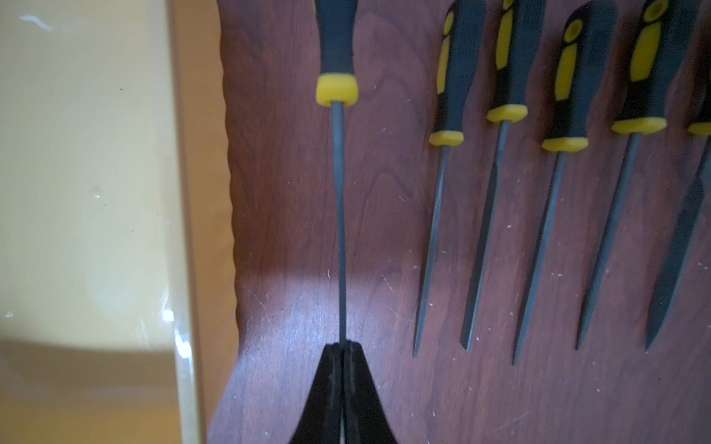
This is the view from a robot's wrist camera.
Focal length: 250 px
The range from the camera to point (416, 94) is 129mm.
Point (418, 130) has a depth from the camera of 131mm.
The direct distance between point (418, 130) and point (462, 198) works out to 42mm.
